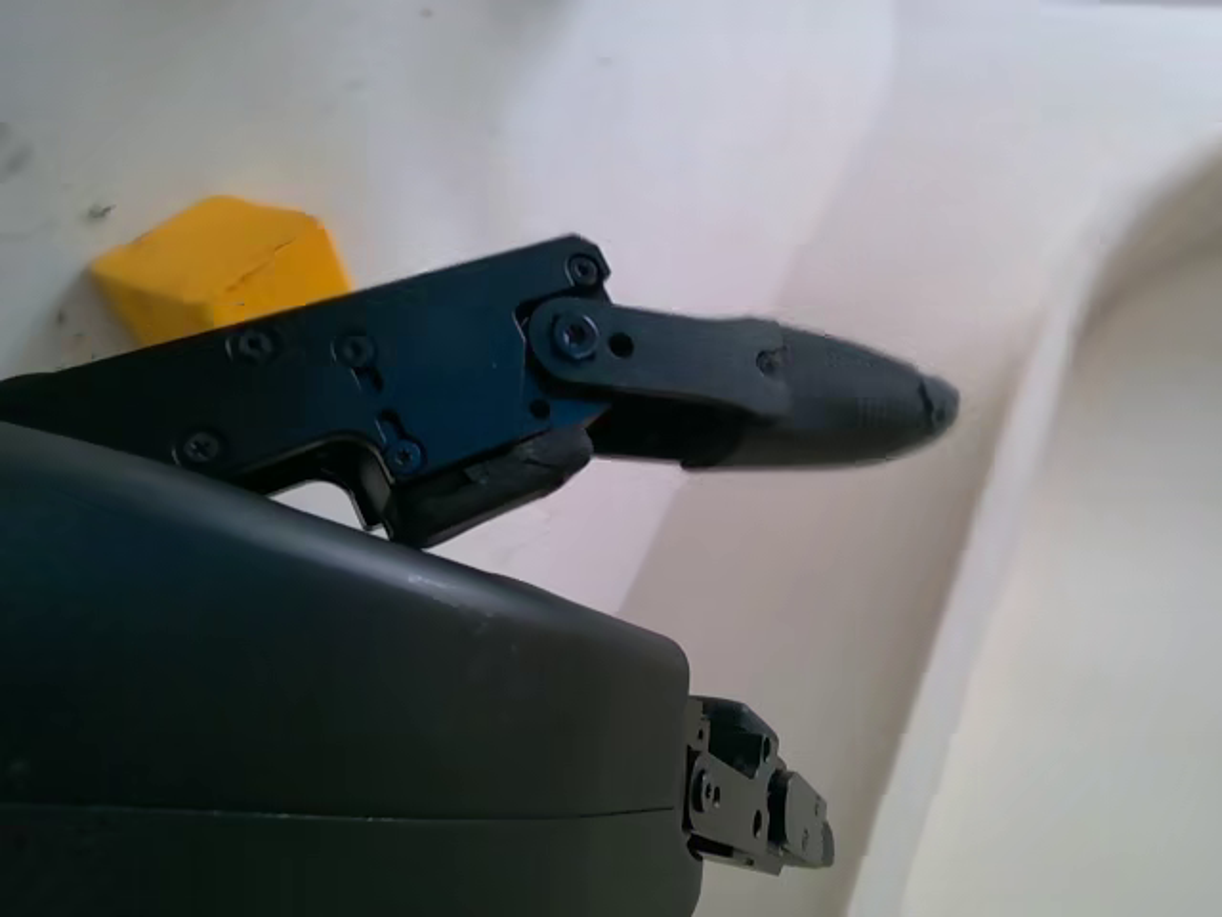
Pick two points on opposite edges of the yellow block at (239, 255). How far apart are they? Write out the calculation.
Real size ≈ 6.3 cm
Edges: (103, 292), (324, 233)
Size in pixels = √((324 - 103)² + (292 - 233)²) = 229 px
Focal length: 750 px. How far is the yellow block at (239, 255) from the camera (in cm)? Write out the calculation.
Depth = focal length · real size / size in pixels = 750 · 6.3 / 229 = 20.6 cm
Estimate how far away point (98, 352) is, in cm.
21.9
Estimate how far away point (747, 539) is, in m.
0.796
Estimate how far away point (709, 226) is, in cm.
53.7
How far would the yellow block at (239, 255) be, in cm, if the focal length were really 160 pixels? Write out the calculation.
Depth = focal length · real size / size in pixels = 160 · 6.3 / 229 = 4.4 cm
